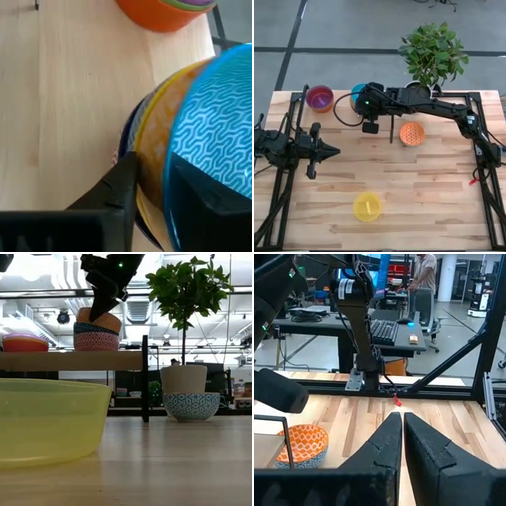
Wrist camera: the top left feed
Am I right that the spot at (198, 119) is closer to the camera than the spot at (137, 64), or not?
Yes.
How far off is the spot at (231, 157) from whoever took this picture?
149 millimetres.
what's the gap in depth from the spot at (82, 187) to the spot at (54, 10)
29 millimetres.
Given the blue-lined bowl @ (246, 140) and the spot at (165, 175), return the one farther from the camera.
The blue-lined bowl @ (246, 140).
What's the camera's distance to the spot at (201, 42)?
261 millimetres.
In the actual world, the blue-lined bowl @ (246, 140) is how far from the spot at (165, 175)?
93 millimetres.
